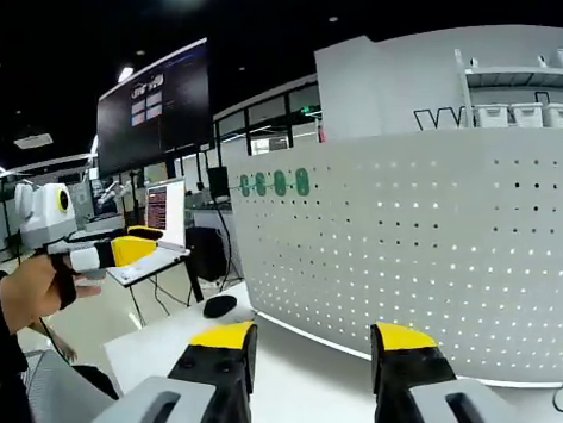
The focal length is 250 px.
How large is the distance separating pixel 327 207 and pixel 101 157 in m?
0.947

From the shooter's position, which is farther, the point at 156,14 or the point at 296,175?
the point at 156,14

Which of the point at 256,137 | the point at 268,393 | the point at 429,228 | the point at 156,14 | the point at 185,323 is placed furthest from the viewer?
the point at 256,137

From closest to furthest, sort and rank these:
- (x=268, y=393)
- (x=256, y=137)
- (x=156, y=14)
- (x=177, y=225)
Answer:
1. (x=268, y=393)
2. (x=177, y=225)
3. (x=156, y=14)
4. (x=256, y=137)

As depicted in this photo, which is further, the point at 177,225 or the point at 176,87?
the point at 177,225

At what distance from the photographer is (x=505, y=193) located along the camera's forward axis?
0.194 metres

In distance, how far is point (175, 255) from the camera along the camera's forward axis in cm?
76.7

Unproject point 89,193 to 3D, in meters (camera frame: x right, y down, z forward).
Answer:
(-3.856, -0.329, 3.965)

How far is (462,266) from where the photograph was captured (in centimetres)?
24.5

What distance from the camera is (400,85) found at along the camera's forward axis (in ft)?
7.681

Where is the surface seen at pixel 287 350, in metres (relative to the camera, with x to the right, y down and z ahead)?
(0.006, 0.272, 0.440)

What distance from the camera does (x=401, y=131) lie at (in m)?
2.456

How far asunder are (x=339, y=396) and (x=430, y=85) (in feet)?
9.426

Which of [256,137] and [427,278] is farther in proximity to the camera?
[256,137]

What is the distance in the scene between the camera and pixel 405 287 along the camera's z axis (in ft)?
1.010

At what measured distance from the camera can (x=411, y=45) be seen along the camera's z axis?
211.6cm

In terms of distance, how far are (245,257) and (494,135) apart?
20.54 inches

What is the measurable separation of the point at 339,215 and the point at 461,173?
18.2 centimetres

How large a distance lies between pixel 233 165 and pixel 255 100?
4.350 metres

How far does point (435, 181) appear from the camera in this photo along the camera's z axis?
0.255 metres

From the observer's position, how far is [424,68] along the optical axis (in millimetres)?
2104

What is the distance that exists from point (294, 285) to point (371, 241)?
7.68 inches

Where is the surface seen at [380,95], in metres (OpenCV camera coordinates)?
(1.096, -1.314, 2.485)
